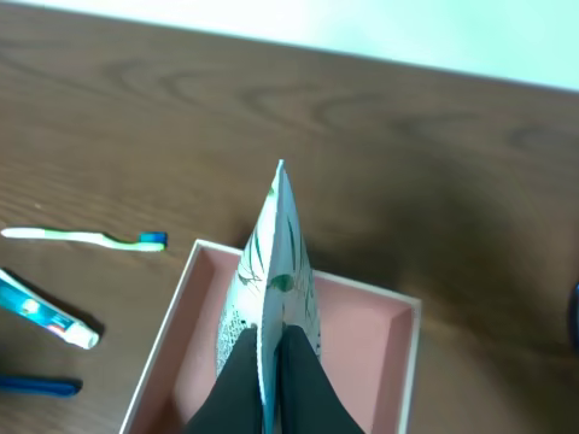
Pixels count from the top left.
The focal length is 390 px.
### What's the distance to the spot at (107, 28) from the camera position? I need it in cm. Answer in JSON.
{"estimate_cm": 54.9}

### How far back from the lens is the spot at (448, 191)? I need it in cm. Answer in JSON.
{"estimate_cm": 45.1}

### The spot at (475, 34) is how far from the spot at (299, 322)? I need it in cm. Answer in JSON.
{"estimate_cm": 48.0}

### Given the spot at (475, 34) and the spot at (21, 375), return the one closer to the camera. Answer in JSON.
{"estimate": "spot at (21, 375)"}

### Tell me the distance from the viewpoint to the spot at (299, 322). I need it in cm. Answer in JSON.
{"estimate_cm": 10.0}

